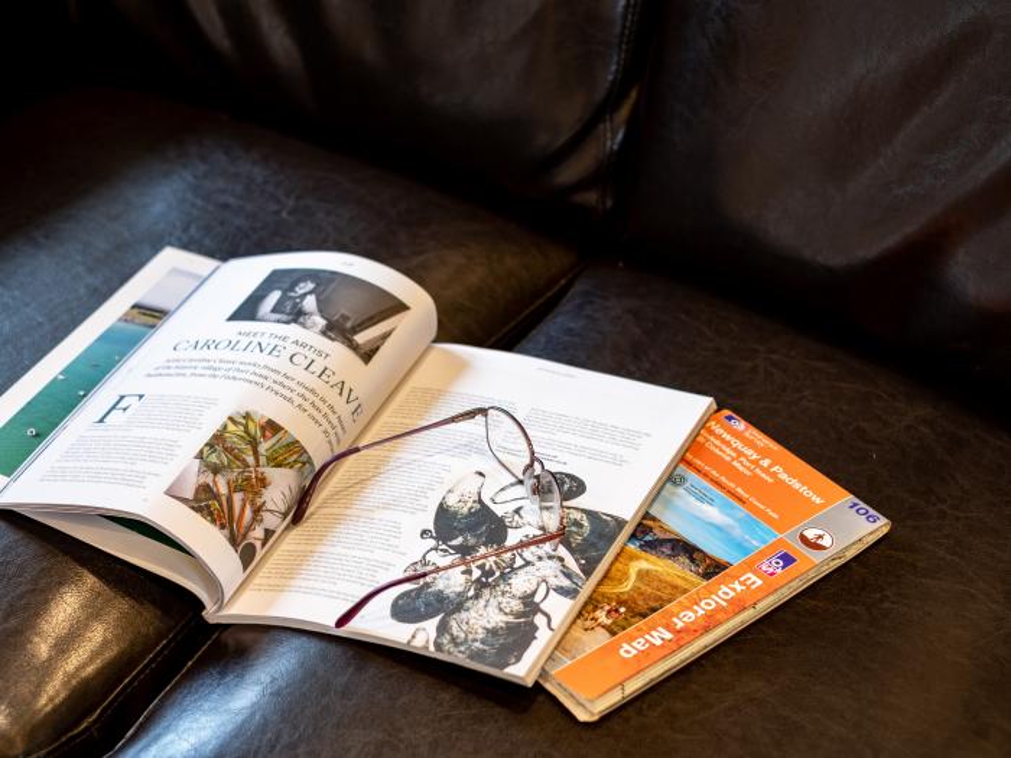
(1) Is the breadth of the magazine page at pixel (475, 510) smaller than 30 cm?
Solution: yes
